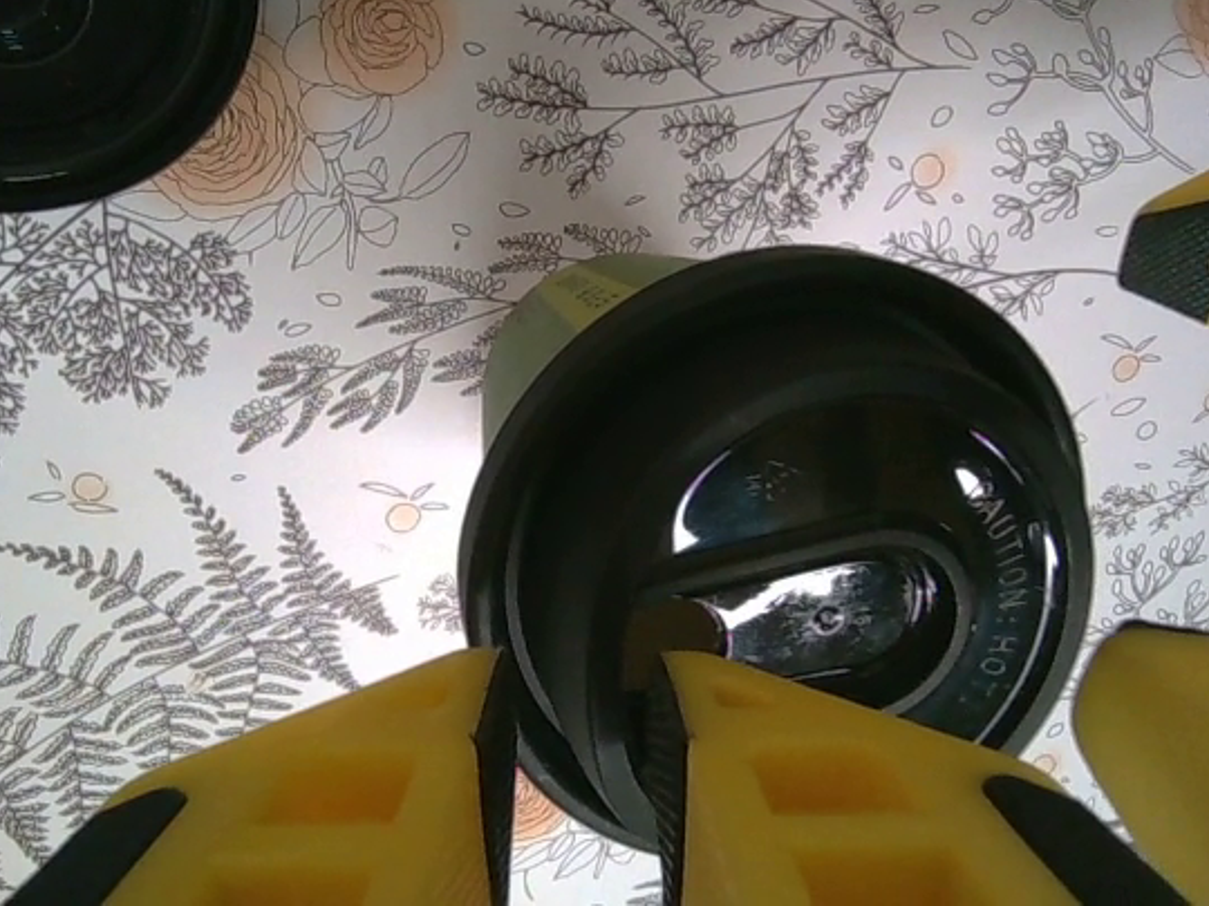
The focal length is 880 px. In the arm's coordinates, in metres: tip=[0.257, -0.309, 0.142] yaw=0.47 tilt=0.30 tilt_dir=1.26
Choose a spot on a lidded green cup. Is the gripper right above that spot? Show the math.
Lidded green cup: pixel (782, 502)
Spot straight below the gripper: (564, 640)
Offset right in the image ≈ 0.027 m
Offset up in the image ≈ 0.014 m
Image right, in the arm's axes = (cos(yaw), sin(yaw)) = (cos(0.47), sin(0.47)) = (0.892, 0.453)
Image up, in the arm's axes = (-sin(yaw), cos(yaw)) = (-0.453, 0.892)
Move = offset right * image right + offset up * image up = 0.027 * (0.892, 0.453) + 0.014 * (-0.453, 0.892) = (0.018, 0.025) m
Goal = tip + move = (0.257, -0.309) + (0.018, 0.025) = (0.275, -0.284) m
Length of the move = sqrt(0.018^2 + 0.025^2) = 0.031 m
Lined up (within 0.02 m)? 0.031 >= 0.02, so no
